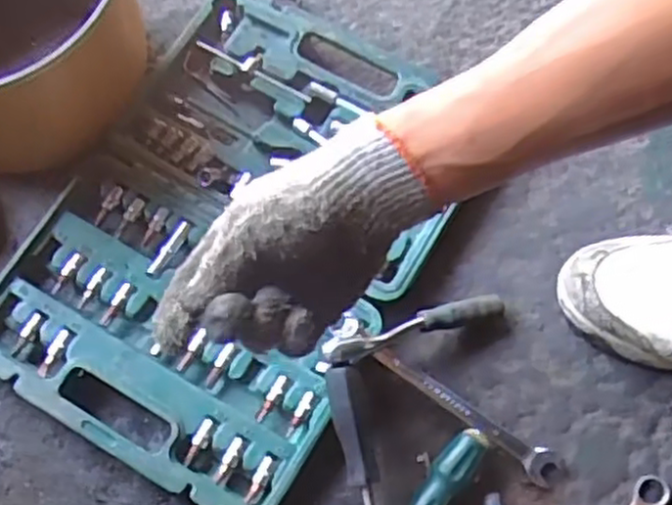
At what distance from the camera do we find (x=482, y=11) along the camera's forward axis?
2.313 feet

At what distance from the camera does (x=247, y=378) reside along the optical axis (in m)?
0.55

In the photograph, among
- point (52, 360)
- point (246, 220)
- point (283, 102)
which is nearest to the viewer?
point (246, 220)

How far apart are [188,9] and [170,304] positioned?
383mm

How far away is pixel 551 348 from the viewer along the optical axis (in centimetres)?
58.9

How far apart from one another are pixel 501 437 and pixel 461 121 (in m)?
0.25

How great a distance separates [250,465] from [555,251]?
29.4cm

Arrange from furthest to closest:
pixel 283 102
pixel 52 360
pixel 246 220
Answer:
pixel 283 102
pixel 52 360
pixel 246 220

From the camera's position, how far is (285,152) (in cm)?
61.7

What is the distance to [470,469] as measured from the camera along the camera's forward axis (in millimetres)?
513

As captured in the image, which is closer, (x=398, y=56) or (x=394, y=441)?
(x=394, y=441)

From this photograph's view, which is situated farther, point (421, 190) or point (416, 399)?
point (416, 399)

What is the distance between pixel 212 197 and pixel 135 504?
0.24m

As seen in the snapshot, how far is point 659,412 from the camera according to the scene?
0.57m

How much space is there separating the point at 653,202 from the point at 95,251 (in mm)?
451

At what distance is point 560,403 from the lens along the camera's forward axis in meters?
0.57

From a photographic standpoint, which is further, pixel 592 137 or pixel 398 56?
pixel 398 56

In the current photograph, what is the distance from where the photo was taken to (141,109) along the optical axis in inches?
24.64

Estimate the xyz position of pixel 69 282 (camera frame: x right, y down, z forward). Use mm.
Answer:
(-208, 24, 566)

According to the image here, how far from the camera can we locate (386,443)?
546 mm

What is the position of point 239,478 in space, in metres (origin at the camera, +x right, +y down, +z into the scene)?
(-0.070, 0.163, 0.520)

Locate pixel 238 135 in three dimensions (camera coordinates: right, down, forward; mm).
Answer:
(-84, -96, 634)

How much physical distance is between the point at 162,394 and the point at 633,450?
348 millimetres
